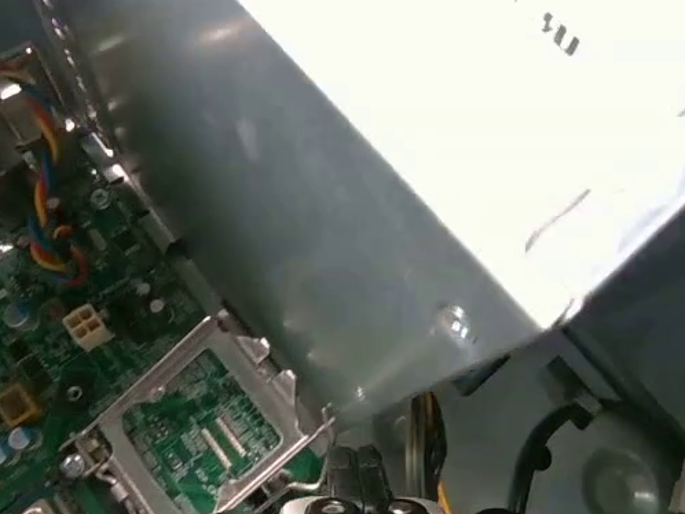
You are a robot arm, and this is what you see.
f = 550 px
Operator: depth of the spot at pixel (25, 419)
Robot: 0.163 meters
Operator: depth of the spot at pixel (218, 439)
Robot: 0.175 meters
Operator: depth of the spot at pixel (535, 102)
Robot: 0.062 meters
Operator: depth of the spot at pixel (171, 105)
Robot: 0.111 meters
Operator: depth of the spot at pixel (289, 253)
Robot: 0.103 meters
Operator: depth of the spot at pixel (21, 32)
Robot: 0.164 meters
